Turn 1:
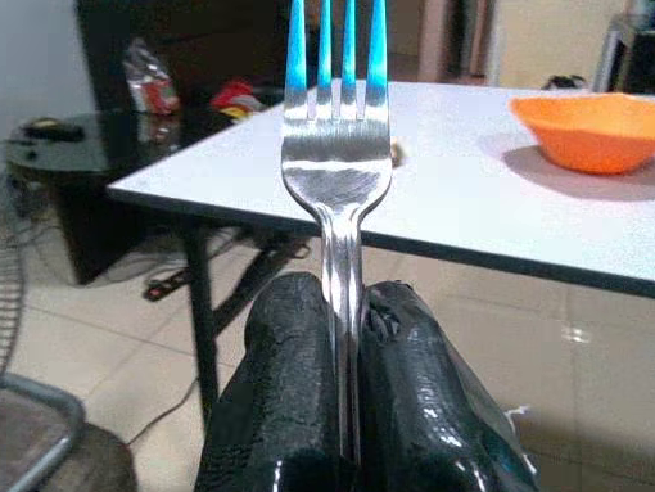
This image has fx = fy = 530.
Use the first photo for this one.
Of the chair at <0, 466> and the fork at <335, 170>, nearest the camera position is the fork.
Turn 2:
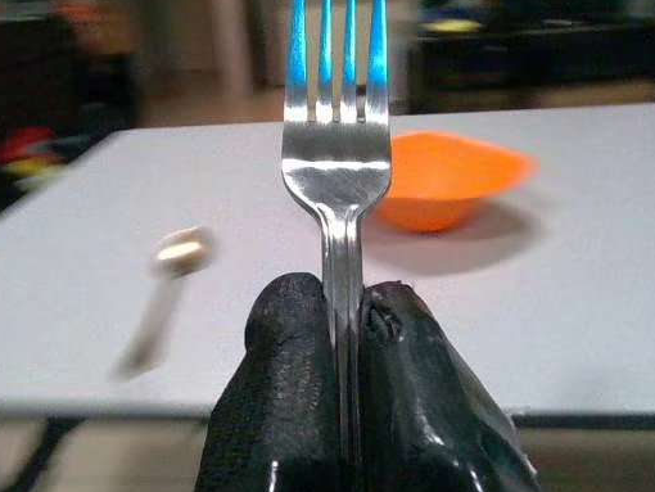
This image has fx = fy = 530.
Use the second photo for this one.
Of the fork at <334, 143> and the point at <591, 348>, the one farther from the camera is the point at <591, 348>.
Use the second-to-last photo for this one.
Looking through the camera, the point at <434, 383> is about 6 cm away.
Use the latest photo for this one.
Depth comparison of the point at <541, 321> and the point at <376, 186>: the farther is the point at <541, 321>.
